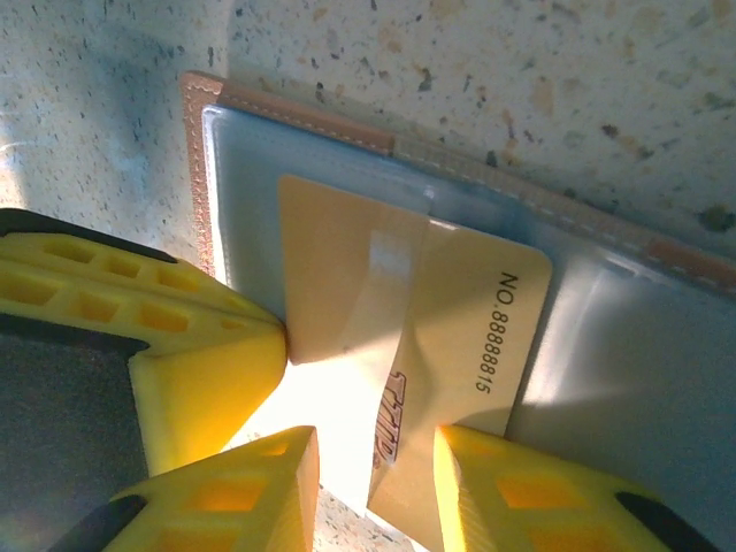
From the camera's point of view, which is nearer: the point at (480, 186) or the point at (293, 258)? -> The point at (480, 186).
From the camera's point of view, which is nearer: the point at (36, 53) or the point at (605, 460)? -> The point at (605, 460).
the depth at the point at (520, 424)? -> About 8.3 centimeters.
please estimate depth for the tan credit card at (460, 299) -> About 8.0 centimeters.
